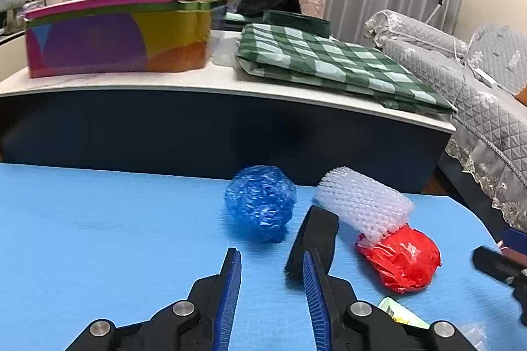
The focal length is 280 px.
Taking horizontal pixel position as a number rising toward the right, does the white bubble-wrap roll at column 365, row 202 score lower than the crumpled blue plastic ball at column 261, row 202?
No

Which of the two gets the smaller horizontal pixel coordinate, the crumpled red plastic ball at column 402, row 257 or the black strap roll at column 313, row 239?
The black strap roll

